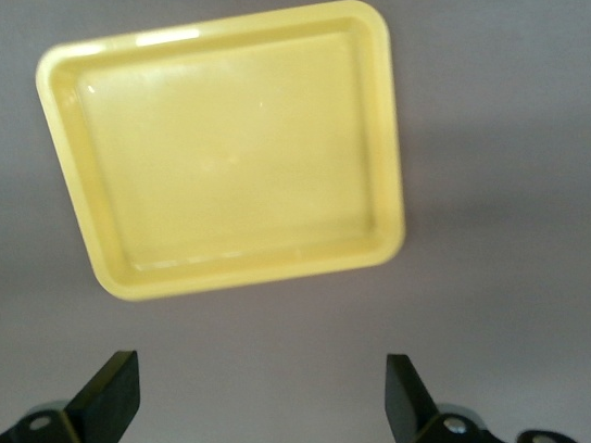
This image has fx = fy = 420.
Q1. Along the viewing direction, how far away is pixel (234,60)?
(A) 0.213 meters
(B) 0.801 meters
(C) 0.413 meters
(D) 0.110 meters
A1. (C)

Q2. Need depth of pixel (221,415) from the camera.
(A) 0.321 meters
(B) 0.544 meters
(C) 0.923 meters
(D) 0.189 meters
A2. (B)

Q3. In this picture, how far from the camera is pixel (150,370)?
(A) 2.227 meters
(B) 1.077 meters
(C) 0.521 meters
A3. (C)

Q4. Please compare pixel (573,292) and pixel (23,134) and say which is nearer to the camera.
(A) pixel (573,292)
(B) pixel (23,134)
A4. (B)

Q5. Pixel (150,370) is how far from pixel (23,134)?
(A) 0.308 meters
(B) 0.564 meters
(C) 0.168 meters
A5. (A)

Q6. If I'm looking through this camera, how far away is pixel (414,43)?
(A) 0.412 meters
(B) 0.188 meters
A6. (A)

